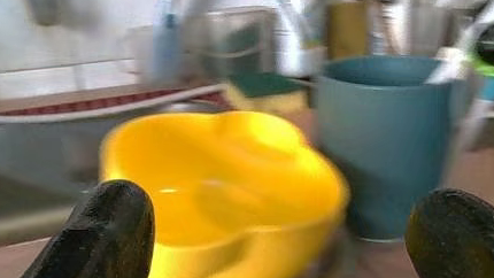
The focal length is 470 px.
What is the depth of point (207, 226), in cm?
24.2
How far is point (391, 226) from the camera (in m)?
0.267
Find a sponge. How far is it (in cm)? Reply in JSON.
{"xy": [269, 92], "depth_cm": 51.4}
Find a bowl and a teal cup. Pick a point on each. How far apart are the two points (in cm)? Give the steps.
Bowl: pixel (251, 201), depth ≈ 26.8 cm
Teal cup: pixel (384, 121), depth ≈ 23.5 cm
Gap across the image ≈ 8.0 cm
Depth gap = 26.8 − 23.5 = 3.3 cm
Distance = √(gap across the image² + depth gap²) = √(8.0² + 3.3²) = 8.7 cm
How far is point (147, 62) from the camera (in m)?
0.621
